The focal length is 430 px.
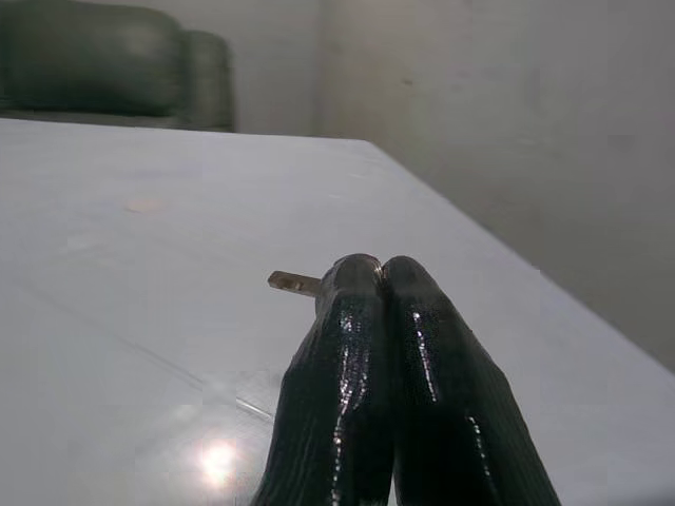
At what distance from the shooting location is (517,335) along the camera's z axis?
327 mm

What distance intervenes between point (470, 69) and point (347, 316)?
877mm

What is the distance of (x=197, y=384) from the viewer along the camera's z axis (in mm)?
251

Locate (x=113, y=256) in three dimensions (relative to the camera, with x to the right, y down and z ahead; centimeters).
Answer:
(-19.4, 0.7, 37.4)

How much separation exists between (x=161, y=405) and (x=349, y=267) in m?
0.192

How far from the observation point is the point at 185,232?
0.430 m

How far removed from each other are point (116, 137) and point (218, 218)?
0.561 m

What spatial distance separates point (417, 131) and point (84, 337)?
78.4 centimetres

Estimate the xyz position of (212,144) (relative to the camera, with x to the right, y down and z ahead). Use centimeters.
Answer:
(-25.3, -21.1, 87.7)

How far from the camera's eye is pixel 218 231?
0.441 m

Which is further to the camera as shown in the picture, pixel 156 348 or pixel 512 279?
pixel 512 279

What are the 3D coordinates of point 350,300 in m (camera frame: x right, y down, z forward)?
(0.002, 0.009, 0.072)

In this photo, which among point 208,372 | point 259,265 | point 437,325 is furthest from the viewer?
point 259,265

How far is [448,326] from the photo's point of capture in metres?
0.069

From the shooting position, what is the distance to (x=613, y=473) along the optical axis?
0.223m

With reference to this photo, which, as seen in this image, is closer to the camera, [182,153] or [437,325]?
[437,325]

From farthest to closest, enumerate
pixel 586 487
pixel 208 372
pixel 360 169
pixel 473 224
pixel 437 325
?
pixel 360 169
pixel 473 224
pixel 208 372
pixel 586 487
pixel 437 325

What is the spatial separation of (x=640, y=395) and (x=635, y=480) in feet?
0.250

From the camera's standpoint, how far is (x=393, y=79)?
3.284 feet

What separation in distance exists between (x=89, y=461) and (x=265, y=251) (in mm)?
235

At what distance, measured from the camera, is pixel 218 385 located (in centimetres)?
25.2

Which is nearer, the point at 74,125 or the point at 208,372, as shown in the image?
the point at 208,372

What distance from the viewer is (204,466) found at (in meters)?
0.204
